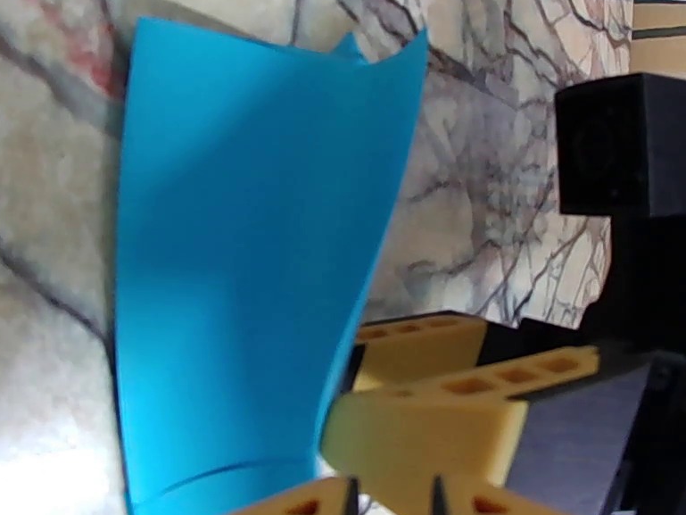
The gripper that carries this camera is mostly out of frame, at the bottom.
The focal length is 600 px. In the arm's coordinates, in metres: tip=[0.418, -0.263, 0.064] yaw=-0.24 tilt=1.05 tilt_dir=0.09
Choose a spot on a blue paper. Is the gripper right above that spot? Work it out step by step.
Blue paper: at (235, 256)
Where the gripper would land: (161, 393)
Offset right in the picture ≈ 0.022 m
Offset up in the picture ≈ 0.026 m
Picture right, in the arm's axes = (cos(yaw), sin(yaw)) = (cos(-0.24), sin(-0.24)) = (0.971, -0.238)
Picture up, in the arm's axes = (-sin(yaw), cos(yaw)) = (0.238, 0.971)
Move = offset right * picture right + offset up * picture up = 0.022 * (0.971, -0.238) + 0.026 * (0.238, 0.971) = (0.028, 0.020) m
New position = tip + move = (0.418, -0.263) + (0.028, 0.020) = (0.446, -0.243) m
Distance to move = sqrt(0.028^2 + 0.020^2) = 0.034 m
Lined up (within 0.02 m)? 0.034 >= 0.02, so no
